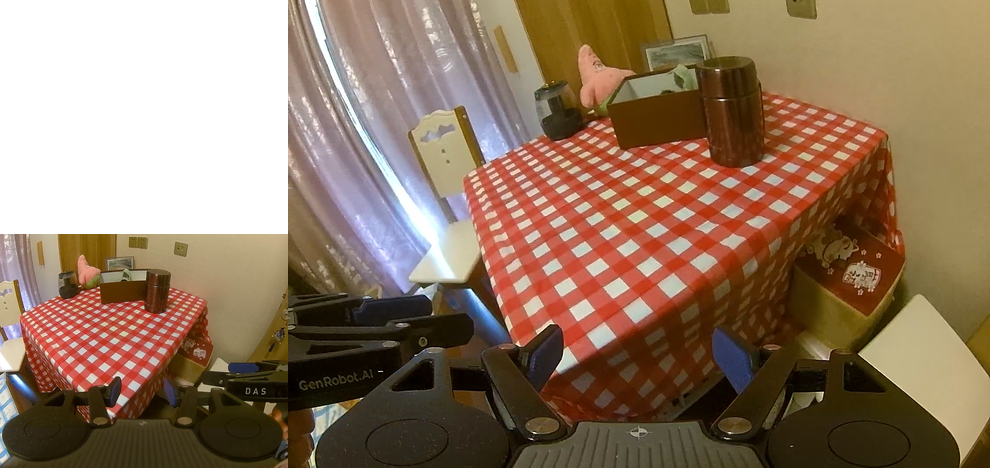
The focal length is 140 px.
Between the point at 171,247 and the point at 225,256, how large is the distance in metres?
0.357

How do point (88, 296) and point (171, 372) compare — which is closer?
point (88, 296)

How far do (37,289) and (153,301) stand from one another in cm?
142.2

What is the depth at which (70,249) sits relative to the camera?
656mm

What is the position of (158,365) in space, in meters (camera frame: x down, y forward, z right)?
(0.045, 0.447, 0.045)

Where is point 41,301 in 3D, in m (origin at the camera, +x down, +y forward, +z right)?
(-0.556, 1.270, -1.175)

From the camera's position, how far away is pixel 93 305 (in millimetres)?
694

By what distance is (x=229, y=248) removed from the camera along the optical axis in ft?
1.771

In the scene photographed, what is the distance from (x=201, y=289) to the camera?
811mm

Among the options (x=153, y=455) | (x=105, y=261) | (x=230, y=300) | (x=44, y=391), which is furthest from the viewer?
(x=44, y=391)

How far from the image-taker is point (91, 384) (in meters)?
0.374

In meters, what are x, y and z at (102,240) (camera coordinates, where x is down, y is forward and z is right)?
(-0.818, 0.800, -0.311)

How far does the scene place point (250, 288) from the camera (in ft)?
1.997

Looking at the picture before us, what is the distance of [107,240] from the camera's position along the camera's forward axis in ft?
2.743

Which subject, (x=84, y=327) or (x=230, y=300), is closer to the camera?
(x=84, y=327)

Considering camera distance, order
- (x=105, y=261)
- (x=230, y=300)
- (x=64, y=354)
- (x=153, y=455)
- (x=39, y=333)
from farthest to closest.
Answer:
(x=105, y=261), (x=230, y=300), (x=39, y=333), (x=64, y=354), (x=153, y=455)

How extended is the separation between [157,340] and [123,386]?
226 millimetres

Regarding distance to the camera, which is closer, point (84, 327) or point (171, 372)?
point (84, 327)

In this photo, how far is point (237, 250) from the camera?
51.8 centimetres

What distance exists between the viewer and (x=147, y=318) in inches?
24.83

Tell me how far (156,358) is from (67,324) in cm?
41.4

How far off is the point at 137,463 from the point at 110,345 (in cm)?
47.0

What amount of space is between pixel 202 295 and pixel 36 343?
96.5 centimetres
